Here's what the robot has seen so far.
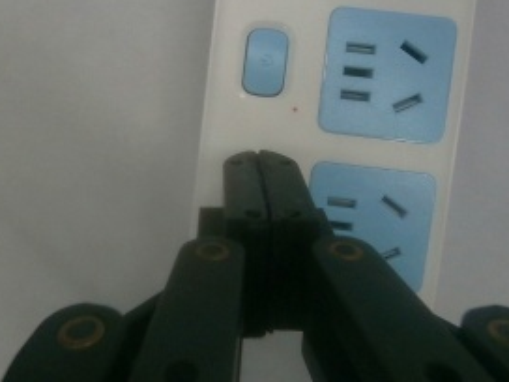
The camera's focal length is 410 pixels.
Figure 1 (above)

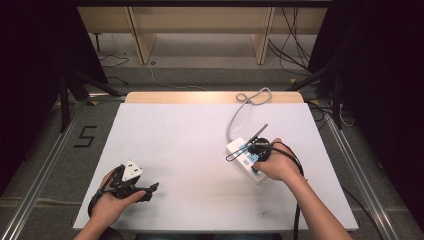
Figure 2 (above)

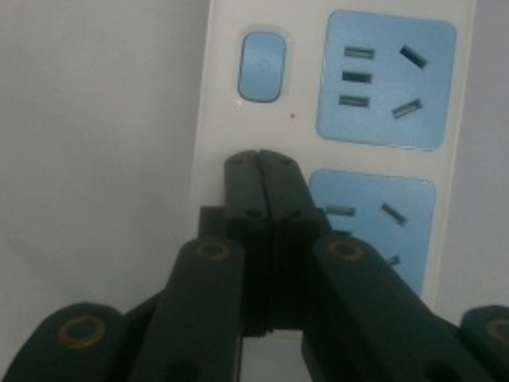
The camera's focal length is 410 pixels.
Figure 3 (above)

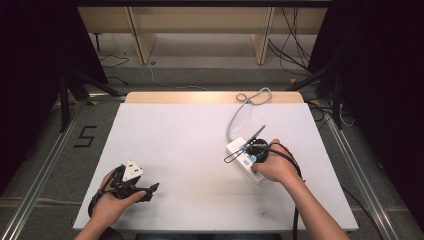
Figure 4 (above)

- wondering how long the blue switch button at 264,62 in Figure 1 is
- It's 1.8 cm long.
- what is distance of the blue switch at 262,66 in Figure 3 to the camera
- Around 10.8 cm.
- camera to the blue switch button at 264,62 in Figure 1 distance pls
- It's about 11.2 cm away.
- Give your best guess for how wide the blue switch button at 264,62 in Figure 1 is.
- I'd estimate 1.1 cm.
